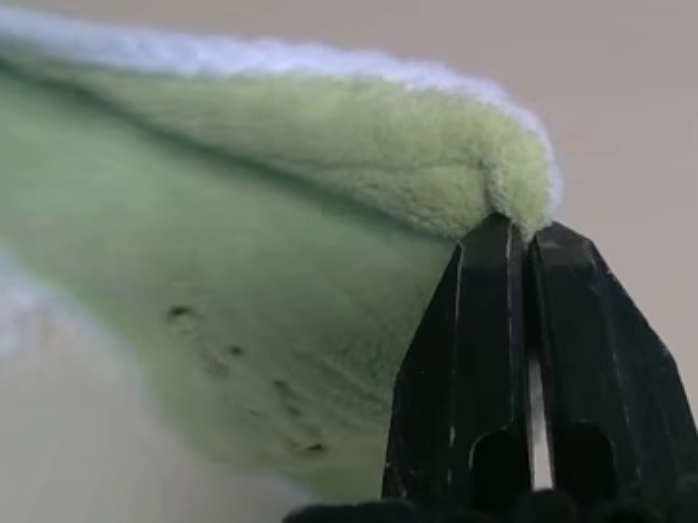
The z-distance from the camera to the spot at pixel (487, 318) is 10.1 centimetres.
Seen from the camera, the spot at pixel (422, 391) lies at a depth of 9.2 centimetres.
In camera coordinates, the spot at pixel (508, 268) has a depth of 10.9 centimetres.
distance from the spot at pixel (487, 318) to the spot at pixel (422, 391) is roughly 1.5 centimetres
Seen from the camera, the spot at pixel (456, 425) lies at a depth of 8.6 centimetres.
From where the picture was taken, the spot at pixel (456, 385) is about 9.2 centimetres away.
